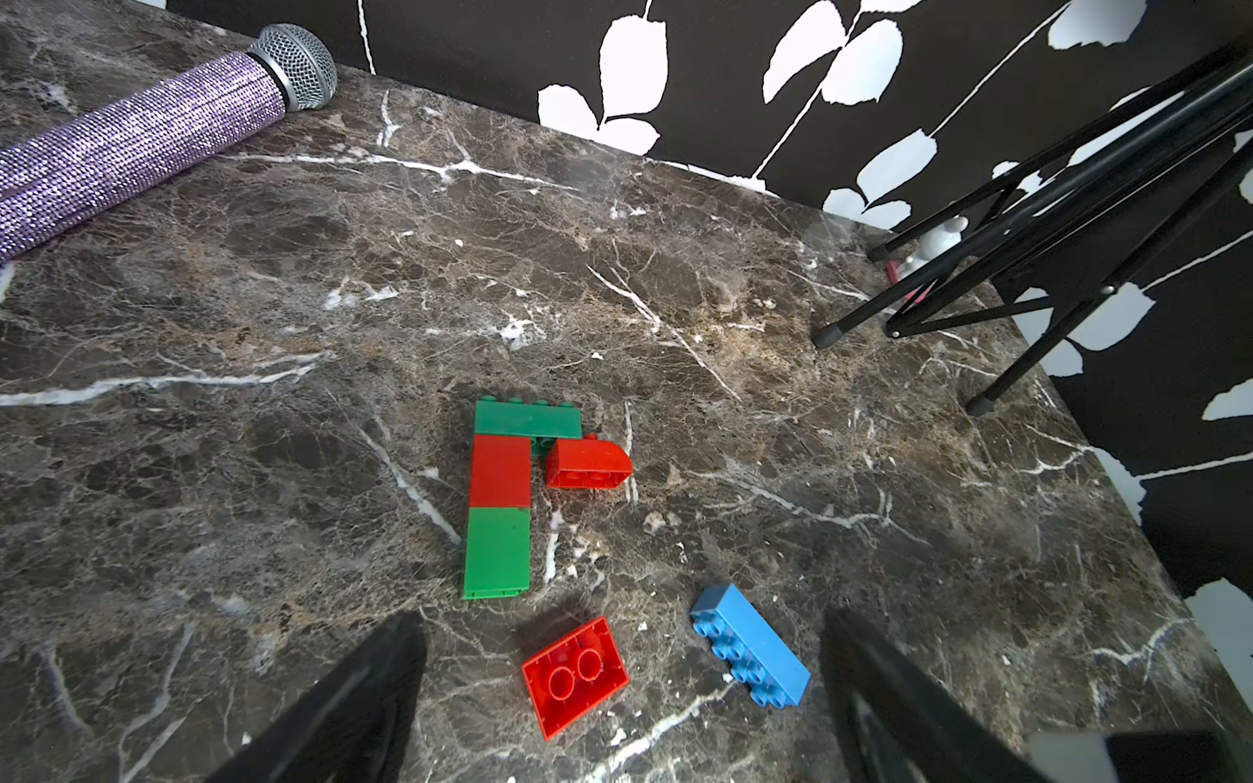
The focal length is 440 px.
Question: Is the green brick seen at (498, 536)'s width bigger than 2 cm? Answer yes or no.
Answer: yes

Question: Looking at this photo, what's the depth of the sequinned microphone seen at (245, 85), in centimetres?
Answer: 29.1

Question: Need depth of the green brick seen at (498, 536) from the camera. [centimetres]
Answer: 22.5

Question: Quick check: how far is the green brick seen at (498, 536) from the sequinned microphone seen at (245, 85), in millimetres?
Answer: 325

